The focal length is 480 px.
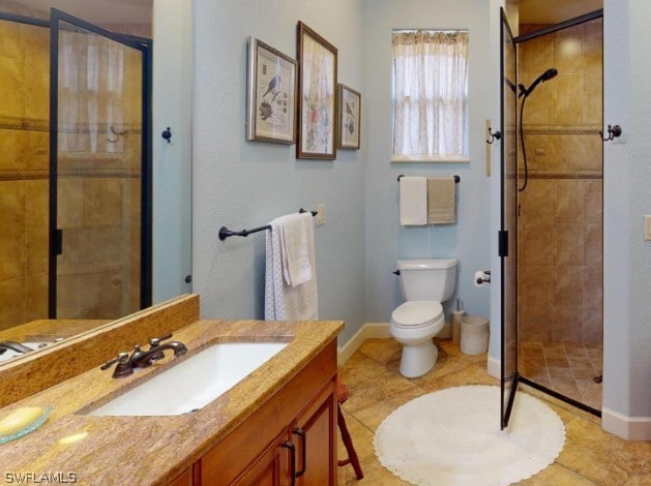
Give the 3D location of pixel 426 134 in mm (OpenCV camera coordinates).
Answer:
(796, -849, 3740)

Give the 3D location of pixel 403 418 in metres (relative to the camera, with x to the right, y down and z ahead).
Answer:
(0.41, 0.93, 2.53)

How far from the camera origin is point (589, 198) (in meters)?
3.53

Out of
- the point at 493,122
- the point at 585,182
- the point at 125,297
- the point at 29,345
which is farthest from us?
the point at 585,182

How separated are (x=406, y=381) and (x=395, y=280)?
3.33 feet

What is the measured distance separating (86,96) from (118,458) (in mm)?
930

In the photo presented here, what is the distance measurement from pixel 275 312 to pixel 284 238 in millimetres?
327

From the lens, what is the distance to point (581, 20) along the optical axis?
2457 millimetres

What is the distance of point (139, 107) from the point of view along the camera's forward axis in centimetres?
150

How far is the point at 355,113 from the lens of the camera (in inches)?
135

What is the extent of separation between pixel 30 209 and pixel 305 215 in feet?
4.46

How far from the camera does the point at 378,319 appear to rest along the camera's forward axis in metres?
3.91

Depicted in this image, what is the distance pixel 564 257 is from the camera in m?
3.62

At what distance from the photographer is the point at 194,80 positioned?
1.71m

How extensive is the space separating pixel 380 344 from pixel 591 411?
1566 mm

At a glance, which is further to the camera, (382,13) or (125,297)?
(382,13)

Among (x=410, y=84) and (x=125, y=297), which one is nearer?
(x=125, y=297)

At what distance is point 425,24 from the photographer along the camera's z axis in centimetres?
366

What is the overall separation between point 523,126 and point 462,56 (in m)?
0.71

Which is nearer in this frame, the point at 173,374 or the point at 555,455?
the point at 173,374

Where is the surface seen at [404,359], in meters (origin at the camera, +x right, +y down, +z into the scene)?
(0.52, 0.76, 3.12)

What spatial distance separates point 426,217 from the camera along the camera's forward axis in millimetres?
3654

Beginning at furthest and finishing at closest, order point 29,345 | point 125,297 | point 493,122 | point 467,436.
point 493,122 > point 467,436 > point 125,297 > point 29,345
